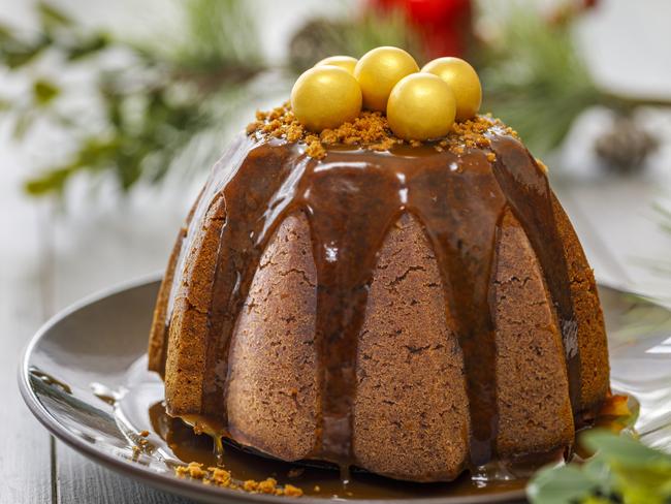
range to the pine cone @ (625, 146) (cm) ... 91.4
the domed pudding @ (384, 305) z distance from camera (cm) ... 49.4
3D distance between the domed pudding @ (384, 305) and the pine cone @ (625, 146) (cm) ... 45.1
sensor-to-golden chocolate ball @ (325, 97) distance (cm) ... 51.0
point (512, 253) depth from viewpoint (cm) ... 50.3
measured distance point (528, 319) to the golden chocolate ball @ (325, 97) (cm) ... 9.3
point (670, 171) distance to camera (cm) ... 92.0
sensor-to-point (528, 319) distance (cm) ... 50.5
